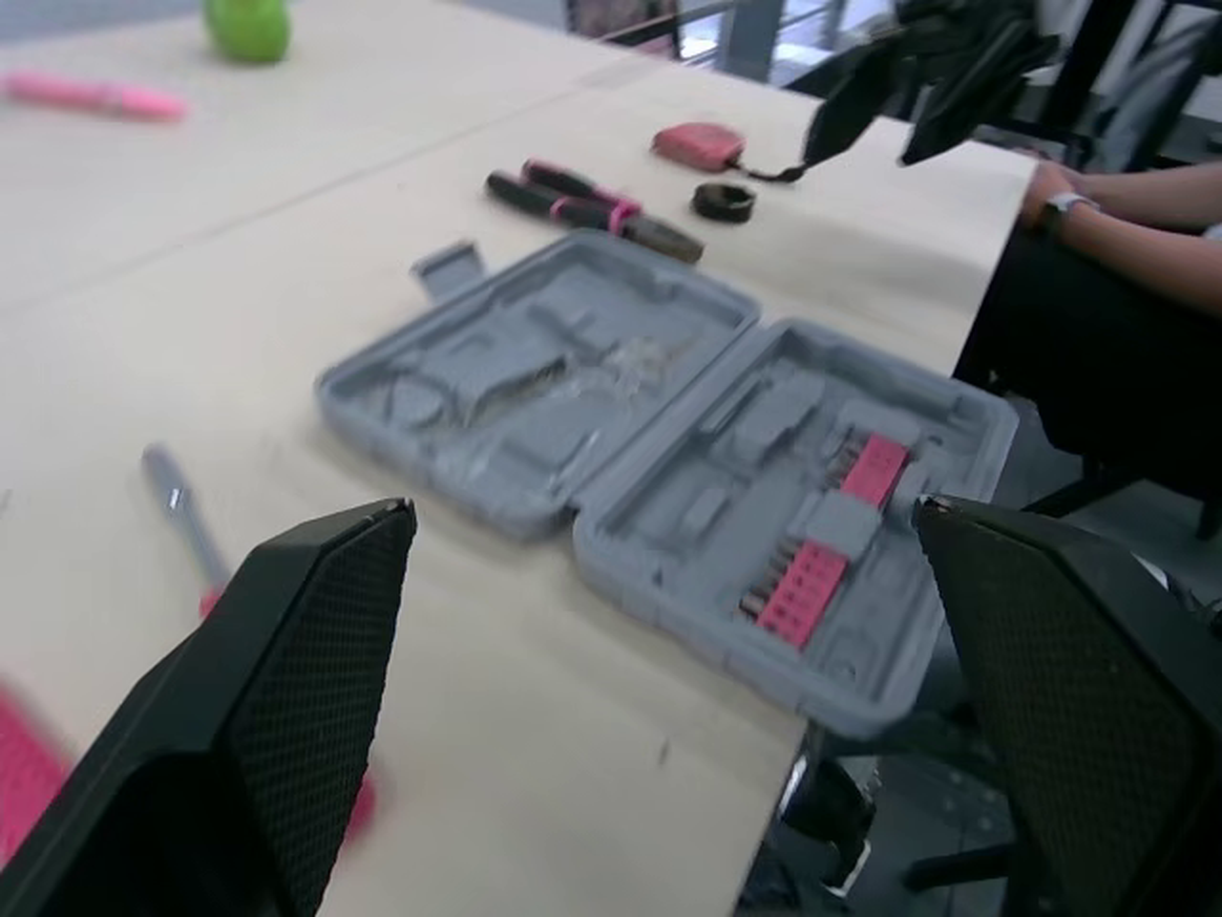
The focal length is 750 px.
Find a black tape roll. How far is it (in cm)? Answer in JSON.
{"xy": [718, 201], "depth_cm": 50.8}
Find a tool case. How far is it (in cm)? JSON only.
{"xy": [596, 383], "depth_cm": 34.1}
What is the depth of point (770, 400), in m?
0.329
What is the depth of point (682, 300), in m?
0.403
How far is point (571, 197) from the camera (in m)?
0.513
